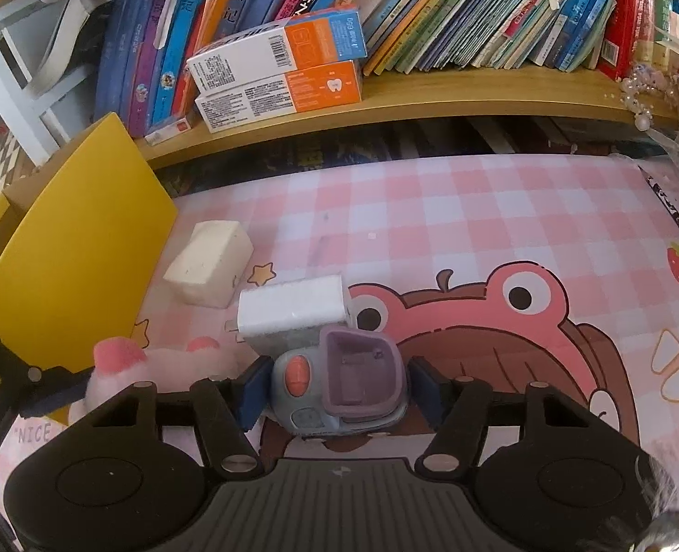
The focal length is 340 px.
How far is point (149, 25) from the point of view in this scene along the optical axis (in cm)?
23.6

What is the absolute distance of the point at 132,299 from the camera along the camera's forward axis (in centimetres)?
22.2

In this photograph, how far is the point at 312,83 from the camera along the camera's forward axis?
245 millimetres

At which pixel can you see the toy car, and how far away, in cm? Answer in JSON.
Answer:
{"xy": [339, 383], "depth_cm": 11.4}

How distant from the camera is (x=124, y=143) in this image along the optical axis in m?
0.22

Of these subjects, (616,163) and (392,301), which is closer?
(392,301)

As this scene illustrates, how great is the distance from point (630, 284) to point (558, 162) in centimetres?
12.2

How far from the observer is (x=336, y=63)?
0.23 m

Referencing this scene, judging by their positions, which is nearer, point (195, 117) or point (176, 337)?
point (176, 337)

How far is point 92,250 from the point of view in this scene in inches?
7.33

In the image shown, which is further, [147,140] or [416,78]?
[147,140]

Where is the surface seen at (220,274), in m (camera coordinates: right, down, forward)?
(-0.073, -0.001, 0.201)

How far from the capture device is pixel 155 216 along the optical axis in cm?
25.6

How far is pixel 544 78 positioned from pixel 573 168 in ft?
0.34

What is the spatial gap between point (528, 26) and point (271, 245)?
0.31 m

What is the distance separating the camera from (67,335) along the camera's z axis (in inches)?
6.23

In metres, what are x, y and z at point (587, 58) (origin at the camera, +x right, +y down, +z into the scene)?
(0.262, -0.232, 0.235)

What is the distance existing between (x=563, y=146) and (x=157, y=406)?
1.422ft
